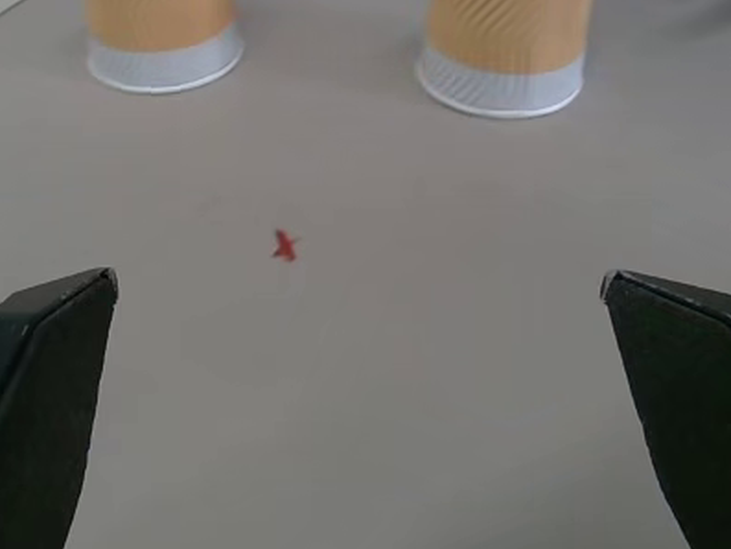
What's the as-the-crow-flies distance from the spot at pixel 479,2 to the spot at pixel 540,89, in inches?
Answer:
About 1.8 inches, straight-line.
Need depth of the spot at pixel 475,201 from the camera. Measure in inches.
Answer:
Depth: 10.4 inches.
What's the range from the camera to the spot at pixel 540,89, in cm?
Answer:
About 30.1 centimeters from the camera.
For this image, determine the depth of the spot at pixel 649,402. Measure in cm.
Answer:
I'd estimate 9.5 centimeters.
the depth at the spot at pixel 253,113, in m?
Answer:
Maybe 0.303 meters.
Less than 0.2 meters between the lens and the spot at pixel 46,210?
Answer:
No
